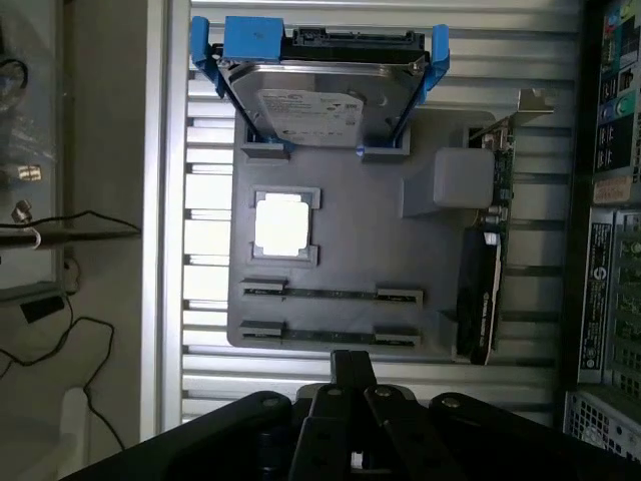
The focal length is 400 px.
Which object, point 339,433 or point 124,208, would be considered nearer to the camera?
point 339,433

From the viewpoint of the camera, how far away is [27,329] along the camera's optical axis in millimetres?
1241

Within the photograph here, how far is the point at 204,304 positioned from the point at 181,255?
0.05 m

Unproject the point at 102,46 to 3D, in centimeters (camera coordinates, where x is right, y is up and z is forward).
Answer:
(-65.9, 60.3, 118.3)

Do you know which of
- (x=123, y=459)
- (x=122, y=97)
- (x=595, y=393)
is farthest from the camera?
(x=122, y=97)

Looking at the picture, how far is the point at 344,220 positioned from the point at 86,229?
1.15 metres

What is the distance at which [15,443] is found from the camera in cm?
125.6

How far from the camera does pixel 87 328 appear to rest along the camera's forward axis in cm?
123.3

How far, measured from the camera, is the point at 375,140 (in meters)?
0.29

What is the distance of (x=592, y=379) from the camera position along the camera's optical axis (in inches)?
12.46

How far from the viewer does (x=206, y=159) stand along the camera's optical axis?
13.44 inches

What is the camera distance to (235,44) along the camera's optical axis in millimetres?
175

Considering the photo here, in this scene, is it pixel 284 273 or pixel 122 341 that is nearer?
pixel 284 273

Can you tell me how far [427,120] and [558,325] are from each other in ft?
0.68

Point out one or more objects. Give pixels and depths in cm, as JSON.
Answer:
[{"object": "holder", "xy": [351, 252], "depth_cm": 32.9}, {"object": "expansion card", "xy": [481, 291], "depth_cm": 25.6}, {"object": "ram", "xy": [331, 334], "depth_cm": 33.2}, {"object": "hard drive", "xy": [315, 100], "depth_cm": 21.9}]

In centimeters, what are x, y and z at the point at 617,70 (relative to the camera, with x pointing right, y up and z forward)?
(21.9, 12.8, 28.6)

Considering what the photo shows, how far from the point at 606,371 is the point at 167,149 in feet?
1.34

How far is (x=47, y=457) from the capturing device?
1186 millimetres
